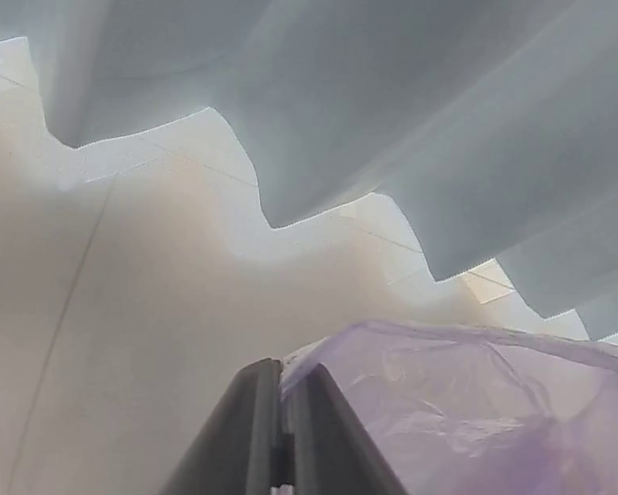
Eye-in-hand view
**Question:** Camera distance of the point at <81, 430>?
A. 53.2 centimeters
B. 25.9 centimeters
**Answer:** B.

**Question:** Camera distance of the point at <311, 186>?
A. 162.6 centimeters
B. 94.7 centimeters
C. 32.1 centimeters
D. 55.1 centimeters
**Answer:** C.

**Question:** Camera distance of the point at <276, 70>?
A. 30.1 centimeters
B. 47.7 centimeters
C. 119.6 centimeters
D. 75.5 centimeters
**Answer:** A.

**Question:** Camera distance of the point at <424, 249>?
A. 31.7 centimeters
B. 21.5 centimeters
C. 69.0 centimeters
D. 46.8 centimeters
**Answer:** D.

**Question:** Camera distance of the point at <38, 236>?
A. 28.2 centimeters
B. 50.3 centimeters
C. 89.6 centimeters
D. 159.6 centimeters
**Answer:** A.

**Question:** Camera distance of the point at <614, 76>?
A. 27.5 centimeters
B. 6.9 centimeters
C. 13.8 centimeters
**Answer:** A.

